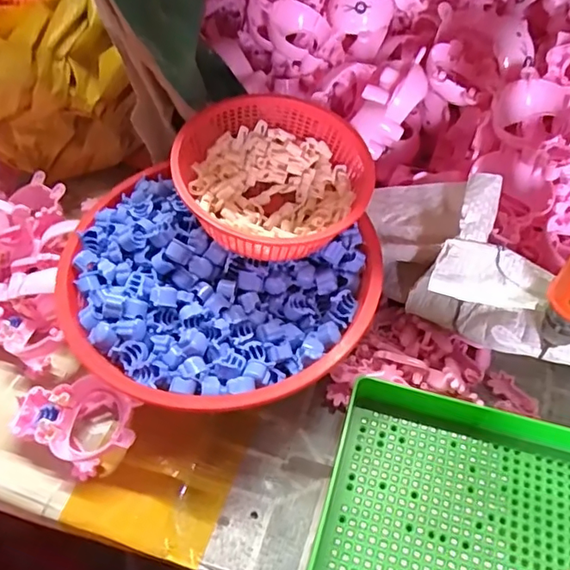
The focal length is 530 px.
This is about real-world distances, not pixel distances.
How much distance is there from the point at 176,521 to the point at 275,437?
0.086 m

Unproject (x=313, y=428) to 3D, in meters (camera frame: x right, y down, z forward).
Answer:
(0.021, 0.106, 0.393)

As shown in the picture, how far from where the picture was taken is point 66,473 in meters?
0.371

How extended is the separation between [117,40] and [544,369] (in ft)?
1.327

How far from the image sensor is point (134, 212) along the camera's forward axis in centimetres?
39.3

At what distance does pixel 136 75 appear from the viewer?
0.409 meters

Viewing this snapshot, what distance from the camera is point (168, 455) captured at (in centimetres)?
38.1

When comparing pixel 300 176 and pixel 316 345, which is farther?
pixel 300 176

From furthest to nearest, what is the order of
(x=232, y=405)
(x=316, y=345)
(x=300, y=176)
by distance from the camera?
(x=300, y=176) > (x=316, y=345) > (x=232, y=405)

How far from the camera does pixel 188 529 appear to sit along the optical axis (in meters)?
0.350

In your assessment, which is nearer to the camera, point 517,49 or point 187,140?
point 187,140

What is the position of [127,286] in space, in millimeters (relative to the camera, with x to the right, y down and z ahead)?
(-110, 1, 372)

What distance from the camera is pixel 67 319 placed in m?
0.354

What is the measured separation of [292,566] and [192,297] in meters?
0.187

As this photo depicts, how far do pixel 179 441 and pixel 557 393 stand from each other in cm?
28.5

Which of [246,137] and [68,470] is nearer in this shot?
[68,470]

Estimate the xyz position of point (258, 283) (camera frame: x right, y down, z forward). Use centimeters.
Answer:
(-1.9, -0.1, 38.1)

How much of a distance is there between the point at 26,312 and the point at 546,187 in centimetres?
41.5

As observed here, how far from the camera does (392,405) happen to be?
38.3 cm

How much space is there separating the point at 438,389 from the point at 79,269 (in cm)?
27.2

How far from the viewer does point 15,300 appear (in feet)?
1.414

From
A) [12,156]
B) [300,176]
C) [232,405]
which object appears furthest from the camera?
[12,156]

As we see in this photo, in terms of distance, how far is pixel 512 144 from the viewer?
1.294 ft
